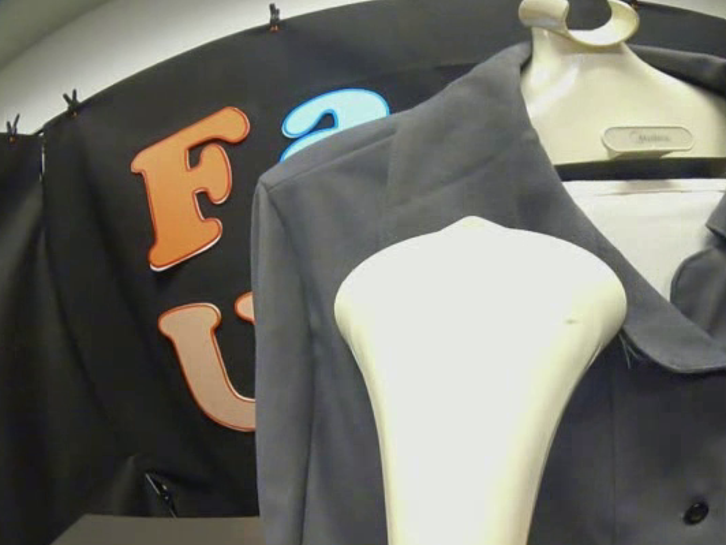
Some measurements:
Point (265, 380) is at a depth of 20.1 centimeters.
Point (246, 529) is at a depth of 44.4 centimeters.
Point (137, 287) is at a depth of 91.9 centimeters.
Point (148, 381) is at a depth of 93.6 centimeters.
Point (725, 171) is at a depth of 16.5 centimeters.
Point (614, 175) is at a depth of 18.5 centimeters.
